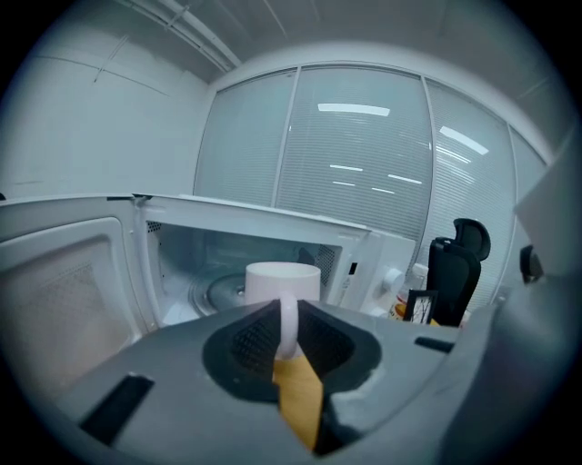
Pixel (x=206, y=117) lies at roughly 1.232 m from the camera.
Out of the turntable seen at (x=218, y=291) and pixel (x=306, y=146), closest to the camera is the turntable seen at (x=218, y=291).
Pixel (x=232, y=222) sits 0.155 m from the camera.
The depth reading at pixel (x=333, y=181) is 0.880 m.
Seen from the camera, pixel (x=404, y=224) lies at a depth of 0.742 m.
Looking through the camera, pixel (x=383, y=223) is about 0.791 m away.
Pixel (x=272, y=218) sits 0.164 m from the camera.
